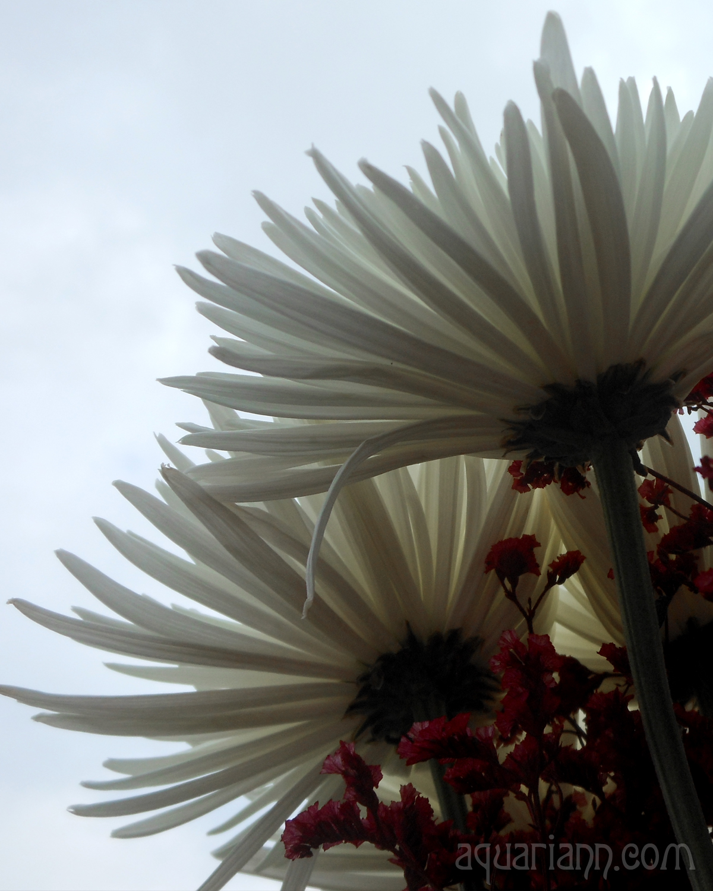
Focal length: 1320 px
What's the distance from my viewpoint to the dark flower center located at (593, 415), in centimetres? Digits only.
16.6
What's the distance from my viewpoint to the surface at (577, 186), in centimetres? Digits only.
15.7
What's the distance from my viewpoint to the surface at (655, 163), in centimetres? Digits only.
15.9
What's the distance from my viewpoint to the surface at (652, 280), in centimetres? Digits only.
16.0
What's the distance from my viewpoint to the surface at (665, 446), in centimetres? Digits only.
20.2
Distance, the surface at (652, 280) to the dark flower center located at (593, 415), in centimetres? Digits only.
1.8
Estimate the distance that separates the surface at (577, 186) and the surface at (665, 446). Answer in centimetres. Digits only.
5.9
